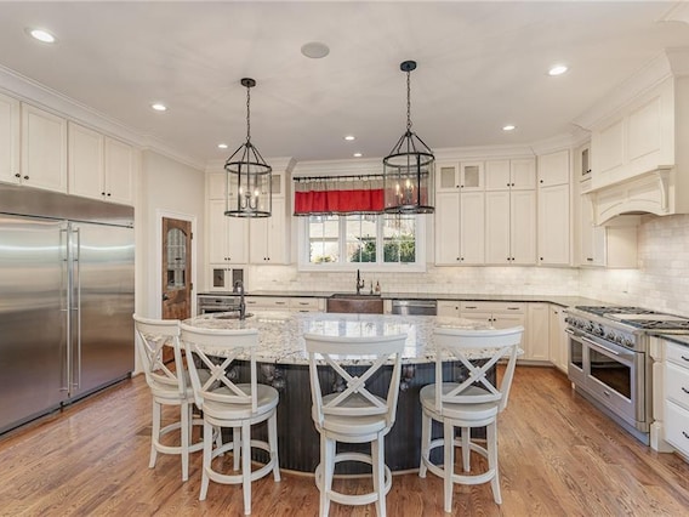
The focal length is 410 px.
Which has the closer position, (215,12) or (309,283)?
(215,12)

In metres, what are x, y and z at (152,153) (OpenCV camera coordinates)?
(-2.35, -1.28, 4.87)

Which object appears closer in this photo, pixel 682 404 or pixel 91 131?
pixel 682 404

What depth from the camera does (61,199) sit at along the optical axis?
142 inches

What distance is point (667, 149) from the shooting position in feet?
10.2

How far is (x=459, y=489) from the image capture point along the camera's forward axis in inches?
99.1

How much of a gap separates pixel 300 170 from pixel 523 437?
4.53 m

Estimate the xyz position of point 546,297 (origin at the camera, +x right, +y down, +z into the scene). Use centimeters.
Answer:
(259, 51, 533)

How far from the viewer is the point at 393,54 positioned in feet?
9.47

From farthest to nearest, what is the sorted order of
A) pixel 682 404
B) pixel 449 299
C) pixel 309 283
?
pixel 309 283 > pixel 449 299 > pixel 682 404

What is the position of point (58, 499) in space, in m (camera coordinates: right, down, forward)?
(-1.69, 1.42, 2.34)

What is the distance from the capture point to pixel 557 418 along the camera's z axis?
143 inches

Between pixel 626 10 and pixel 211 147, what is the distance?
4.39 meters

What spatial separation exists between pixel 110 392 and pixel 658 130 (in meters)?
5.47

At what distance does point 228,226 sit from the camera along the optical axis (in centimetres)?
609

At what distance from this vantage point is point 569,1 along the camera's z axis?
2358mm

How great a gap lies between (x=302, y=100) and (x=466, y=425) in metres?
2.97

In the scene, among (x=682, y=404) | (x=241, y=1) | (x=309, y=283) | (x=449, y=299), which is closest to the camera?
(x=241, y=1)

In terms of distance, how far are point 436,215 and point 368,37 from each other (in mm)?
3389

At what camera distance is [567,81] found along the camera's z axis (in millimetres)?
3444

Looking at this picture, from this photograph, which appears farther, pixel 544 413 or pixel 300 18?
pixel 544 413

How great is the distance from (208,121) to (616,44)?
142 inches

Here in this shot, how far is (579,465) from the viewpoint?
9.29 ft
